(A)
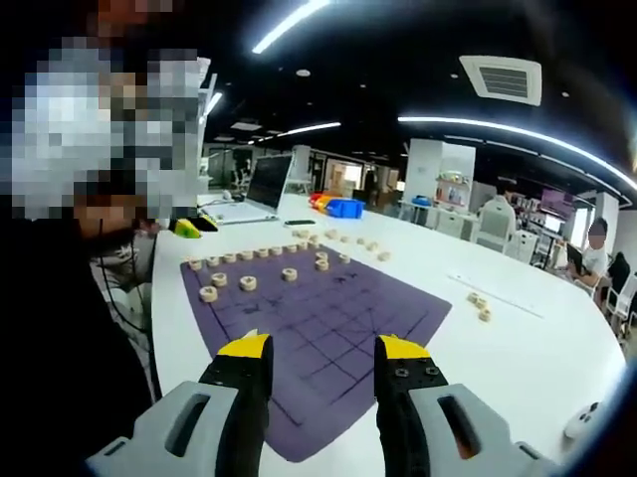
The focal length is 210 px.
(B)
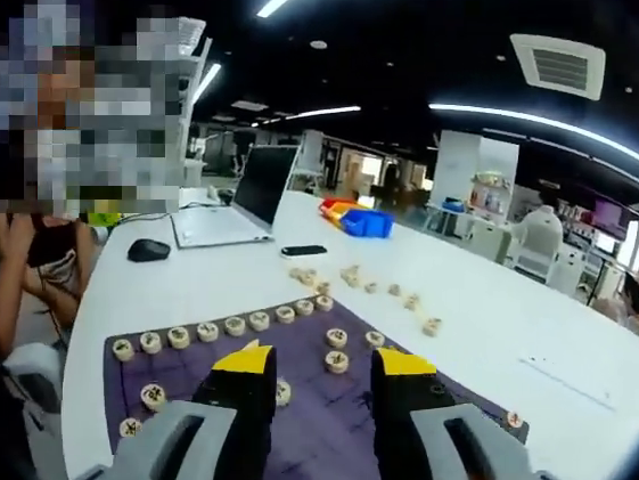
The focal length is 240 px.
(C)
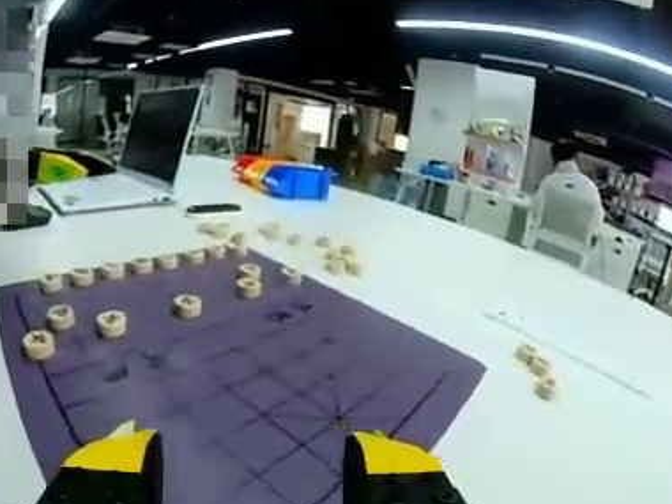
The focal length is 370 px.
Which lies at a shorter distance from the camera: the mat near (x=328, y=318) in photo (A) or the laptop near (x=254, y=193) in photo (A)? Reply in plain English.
The mat is nearer.

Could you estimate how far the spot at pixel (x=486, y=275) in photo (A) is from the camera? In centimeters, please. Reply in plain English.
It's 47.3 cm away.

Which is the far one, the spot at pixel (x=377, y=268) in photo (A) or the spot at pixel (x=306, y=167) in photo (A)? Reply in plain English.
It would be the spot at pixel (x=306, y=167) in photo (A).

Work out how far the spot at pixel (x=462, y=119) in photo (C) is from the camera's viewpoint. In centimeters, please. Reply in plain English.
I'd estimate 463.6 cm.

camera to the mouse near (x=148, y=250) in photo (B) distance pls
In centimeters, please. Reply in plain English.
Its depth is about 39.9 cm.

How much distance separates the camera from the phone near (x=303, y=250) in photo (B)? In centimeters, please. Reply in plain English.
It's 57.2 cm away.

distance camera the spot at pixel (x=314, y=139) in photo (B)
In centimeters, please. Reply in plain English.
About 529.5 cm from the camera.

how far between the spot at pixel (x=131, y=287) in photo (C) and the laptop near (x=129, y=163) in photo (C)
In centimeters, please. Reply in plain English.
roughly 64.9 cm

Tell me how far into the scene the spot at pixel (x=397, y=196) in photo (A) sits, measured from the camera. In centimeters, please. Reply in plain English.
Estimated at 521.5 cm.

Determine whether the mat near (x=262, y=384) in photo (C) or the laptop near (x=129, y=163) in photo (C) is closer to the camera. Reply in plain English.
The mat is nearer the lens.

